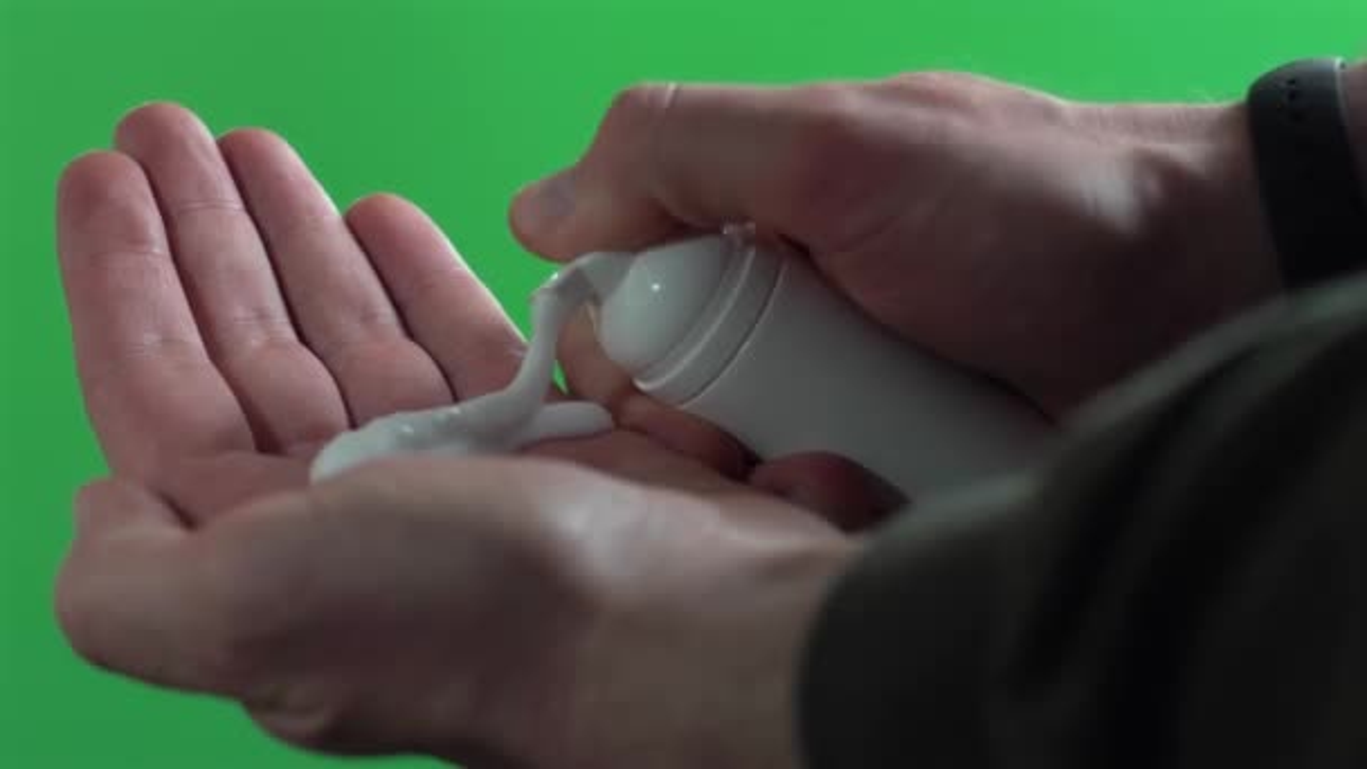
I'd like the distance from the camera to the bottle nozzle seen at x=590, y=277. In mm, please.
659 millimeters.

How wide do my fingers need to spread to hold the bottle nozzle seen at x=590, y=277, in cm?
1.2 centimeters.

